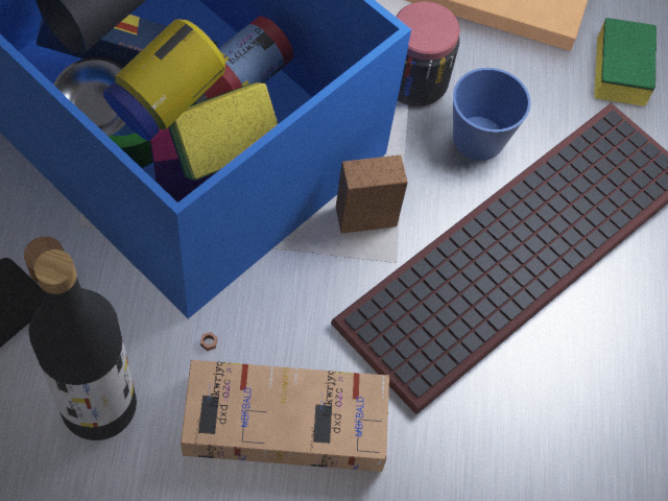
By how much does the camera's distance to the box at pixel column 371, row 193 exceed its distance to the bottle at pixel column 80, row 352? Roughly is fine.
23 cm

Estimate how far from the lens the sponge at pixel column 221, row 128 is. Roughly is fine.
113 cm

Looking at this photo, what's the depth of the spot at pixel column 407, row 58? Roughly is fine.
125 cm

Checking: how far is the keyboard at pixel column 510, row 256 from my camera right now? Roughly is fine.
122 cm

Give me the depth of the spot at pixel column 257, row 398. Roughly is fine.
110 cm

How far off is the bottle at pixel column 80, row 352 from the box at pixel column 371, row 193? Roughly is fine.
37 cm

